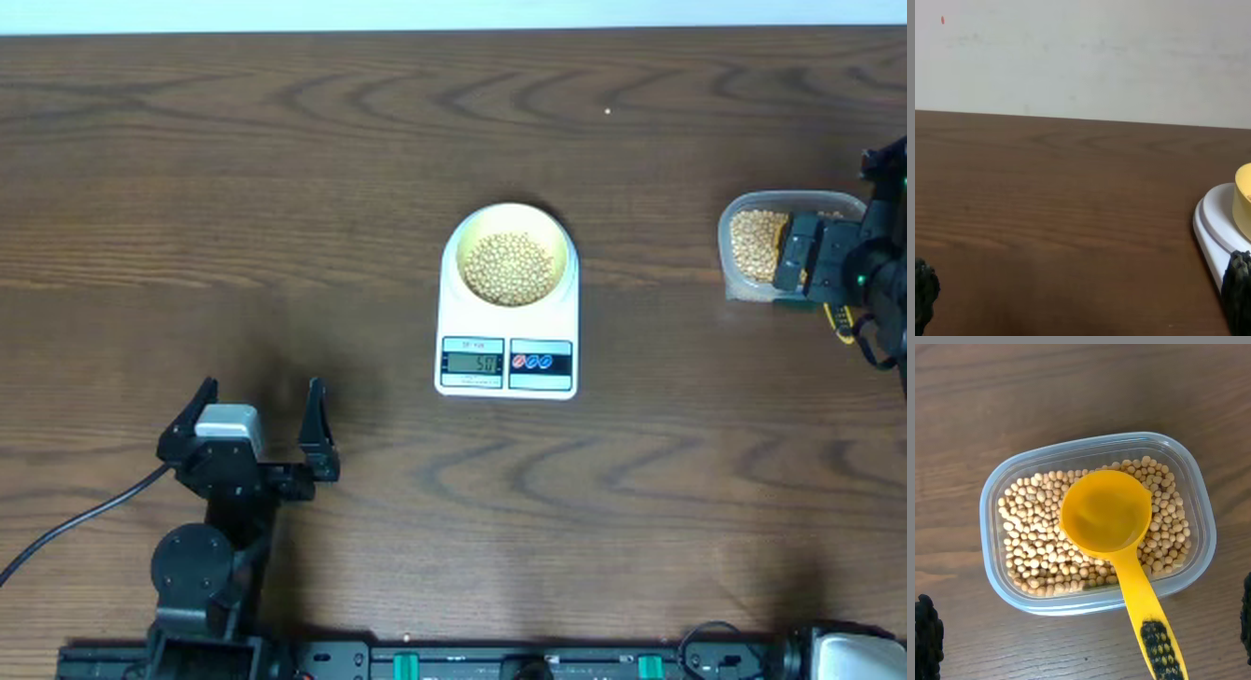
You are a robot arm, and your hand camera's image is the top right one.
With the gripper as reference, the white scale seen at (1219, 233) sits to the right.
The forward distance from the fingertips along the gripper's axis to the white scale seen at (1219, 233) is 175 mm.
